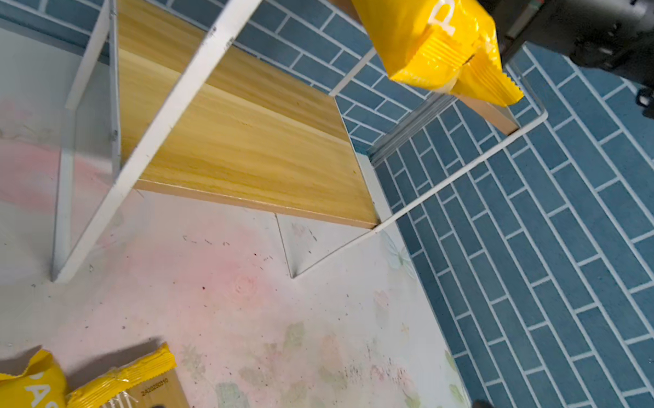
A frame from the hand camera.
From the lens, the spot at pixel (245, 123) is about 36.3 cm away.
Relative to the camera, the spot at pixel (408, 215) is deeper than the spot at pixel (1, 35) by 47.7 cm.
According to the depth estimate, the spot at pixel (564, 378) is 64.5 cm from the camera.
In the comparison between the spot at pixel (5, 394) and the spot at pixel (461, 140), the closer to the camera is the spot at pixel (5, 394).
